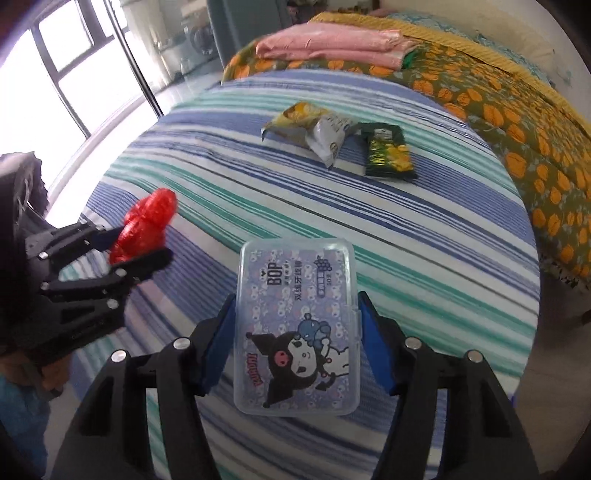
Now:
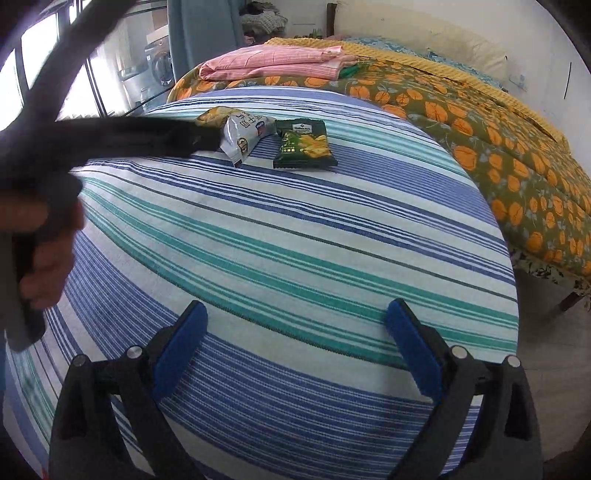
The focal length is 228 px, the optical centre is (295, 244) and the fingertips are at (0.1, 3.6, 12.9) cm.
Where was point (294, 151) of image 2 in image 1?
[384, 163]
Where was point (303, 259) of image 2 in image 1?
[394, 267]
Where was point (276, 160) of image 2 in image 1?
[367, 169]
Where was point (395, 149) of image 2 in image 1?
[461, 161]
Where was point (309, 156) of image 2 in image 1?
[396, 169]
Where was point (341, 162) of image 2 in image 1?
[418, 173]
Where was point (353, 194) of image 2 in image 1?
[429, 208]
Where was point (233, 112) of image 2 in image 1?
[322, 113]
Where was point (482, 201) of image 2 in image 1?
[526, 221]
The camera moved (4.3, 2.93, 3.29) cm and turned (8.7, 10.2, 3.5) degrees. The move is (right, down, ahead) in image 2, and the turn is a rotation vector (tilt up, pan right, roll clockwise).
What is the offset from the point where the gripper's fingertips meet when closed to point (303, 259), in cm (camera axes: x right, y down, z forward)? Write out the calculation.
In image 1: (394, 267)
Lens distortion: too large to triangulate
Estimated depth ≈ 13.4 cm
Right of the camera = (x - centre x) · depth / focal length = (303 - 295) · 13.4 / 228 = 0.5 cm
Down from the camera = (y - centre y) · depth / focal length = (259 - 244) · 13.4 / 228 = 0.9 cm
From the fingertips = (right, down, depth) - fingertips = (0.5, 0.9, 13.4) - (0.1, 3.6, 12.9) = (0.4, -2.7, 0.5) cm
Between the fingers? no
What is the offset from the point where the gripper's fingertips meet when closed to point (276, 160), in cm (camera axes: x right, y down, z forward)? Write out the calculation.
In image 1: (367, 169)
Lens distortion: small
Without the rotation = (367, 169) rotated by (-8.7, -10.2, -3.5) degrees = (319, 205)
Shift in y = 205 - 160 = 45 px
Pixels from centre = 205 - 244 = -39 px
Depth = (focal length · move down - pixels from centre · move ahead) / shift = (228 · 2.93 - (-39) · 3.29) / 45 = (668.04 - (-128.31)) / 45 = 796.35 / 45 = 17.7 cm
Right of the camera ≈ -1.6 cm
Down from the camera ≈ -6.9 cm
From the fingertips = (right, down, depth) - fingertips = (-1.6, -6.9, 17.7) - (0.1, 3.6, 12.9) = (-1.7, -10.5, 4.8) cm
Between the fingers? no
